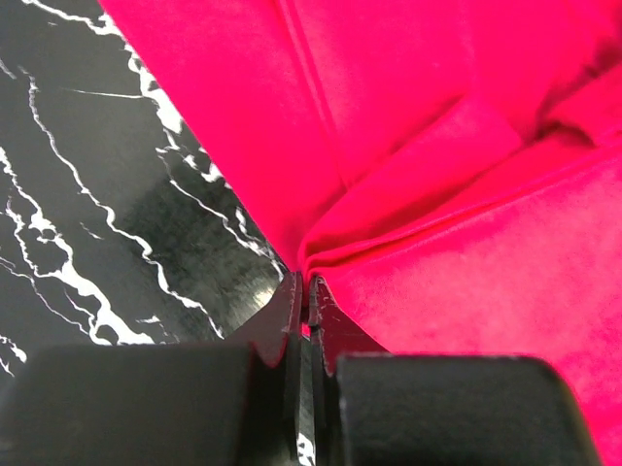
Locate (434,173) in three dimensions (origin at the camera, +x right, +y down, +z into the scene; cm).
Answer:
(5.2, -2.7, 16.2)

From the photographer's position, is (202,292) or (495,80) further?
(202,292)

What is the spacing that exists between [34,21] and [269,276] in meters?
0.16

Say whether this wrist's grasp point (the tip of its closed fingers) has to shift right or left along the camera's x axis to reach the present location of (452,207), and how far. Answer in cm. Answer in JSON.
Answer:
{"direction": "right", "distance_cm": 6.0}

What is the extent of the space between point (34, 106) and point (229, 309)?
0.14m

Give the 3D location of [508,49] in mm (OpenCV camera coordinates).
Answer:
(84, -81, 161)

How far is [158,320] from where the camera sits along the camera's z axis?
0.624 feet

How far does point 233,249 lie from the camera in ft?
0.60

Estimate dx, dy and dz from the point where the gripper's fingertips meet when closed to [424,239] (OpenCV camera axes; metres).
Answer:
(0.050, -0.018, 0.013)

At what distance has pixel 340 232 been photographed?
0.16 metres

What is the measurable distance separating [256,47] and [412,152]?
0.08m

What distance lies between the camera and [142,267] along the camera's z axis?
187 mm

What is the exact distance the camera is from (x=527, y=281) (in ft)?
0.55

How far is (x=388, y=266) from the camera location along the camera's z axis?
166 mm

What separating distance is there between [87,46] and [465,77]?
0.17 metres

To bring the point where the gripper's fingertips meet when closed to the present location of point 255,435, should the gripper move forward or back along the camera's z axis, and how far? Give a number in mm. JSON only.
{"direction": "back", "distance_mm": 108}

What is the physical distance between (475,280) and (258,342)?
12.0cm

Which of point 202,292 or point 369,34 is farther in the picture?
point 202,292

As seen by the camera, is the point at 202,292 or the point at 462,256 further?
the point at 202,292

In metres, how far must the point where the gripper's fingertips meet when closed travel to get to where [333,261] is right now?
0.01

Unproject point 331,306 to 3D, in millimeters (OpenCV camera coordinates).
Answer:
(6, 20, 109)

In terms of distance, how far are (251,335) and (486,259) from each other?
4.78 inches

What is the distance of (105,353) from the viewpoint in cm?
3.4

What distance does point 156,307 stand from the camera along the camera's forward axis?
18.9 cm

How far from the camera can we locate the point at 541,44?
0.529 feet
